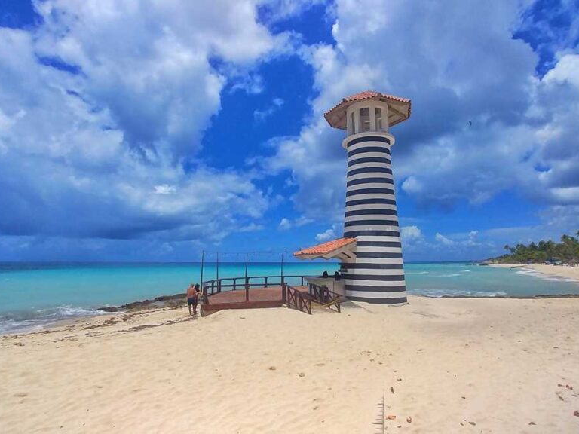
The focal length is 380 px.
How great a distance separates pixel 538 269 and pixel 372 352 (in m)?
73.1

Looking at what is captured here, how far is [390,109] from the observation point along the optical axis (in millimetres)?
16945

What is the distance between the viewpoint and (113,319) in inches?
643

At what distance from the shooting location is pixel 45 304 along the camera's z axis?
77.0 ft

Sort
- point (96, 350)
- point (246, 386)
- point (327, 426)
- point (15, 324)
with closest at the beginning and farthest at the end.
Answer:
point (327, 426) → point (246, 386) → point (96, 350) → point (15, 324)

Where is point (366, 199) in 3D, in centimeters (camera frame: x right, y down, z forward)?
(308, -71, 1547)

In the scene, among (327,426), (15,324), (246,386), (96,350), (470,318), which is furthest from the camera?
(15,324)

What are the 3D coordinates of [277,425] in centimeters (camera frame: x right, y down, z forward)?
(-18, 289, 527)

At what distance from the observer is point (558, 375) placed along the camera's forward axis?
23.3 ft

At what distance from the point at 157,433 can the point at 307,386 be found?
2695mm

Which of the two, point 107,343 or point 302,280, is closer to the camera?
point 107,343

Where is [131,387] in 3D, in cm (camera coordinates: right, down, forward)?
(-284, 306, 670)

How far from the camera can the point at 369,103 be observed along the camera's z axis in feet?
52.6

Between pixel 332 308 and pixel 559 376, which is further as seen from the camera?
pixel 332 308

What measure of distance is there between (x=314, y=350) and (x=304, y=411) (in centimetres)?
328

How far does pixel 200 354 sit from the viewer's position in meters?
8.65

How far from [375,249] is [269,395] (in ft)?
31.7

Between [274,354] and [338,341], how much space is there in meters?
1.96

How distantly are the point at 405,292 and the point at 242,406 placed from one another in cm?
1112

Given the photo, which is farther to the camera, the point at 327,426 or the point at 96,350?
the point at 96,350

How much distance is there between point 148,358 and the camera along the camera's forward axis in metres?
8.37

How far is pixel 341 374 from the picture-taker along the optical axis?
7371mm

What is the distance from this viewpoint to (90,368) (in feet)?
25.3
